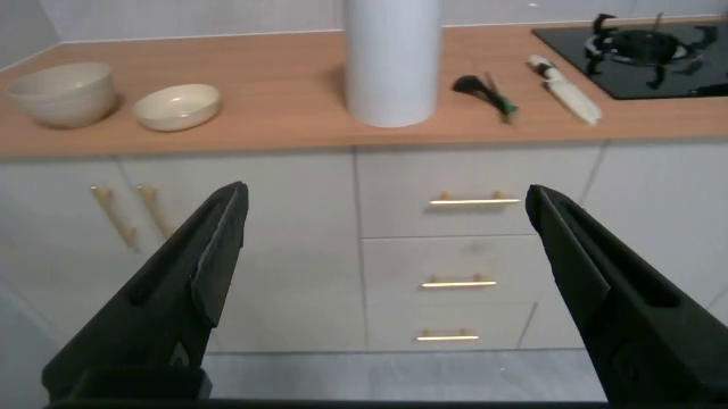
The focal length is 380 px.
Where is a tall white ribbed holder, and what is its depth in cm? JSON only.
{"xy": [391, 57], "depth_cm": 49.1}
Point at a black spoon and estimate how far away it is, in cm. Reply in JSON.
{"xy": [484, 92], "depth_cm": 61.1}
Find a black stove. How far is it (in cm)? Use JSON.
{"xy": [648, 51], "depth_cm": 72.7}
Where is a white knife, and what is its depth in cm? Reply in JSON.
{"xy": [564, 88], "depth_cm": 62.2}
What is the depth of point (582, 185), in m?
0.624
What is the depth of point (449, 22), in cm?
97.2
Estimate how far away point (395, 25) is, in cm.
46.6
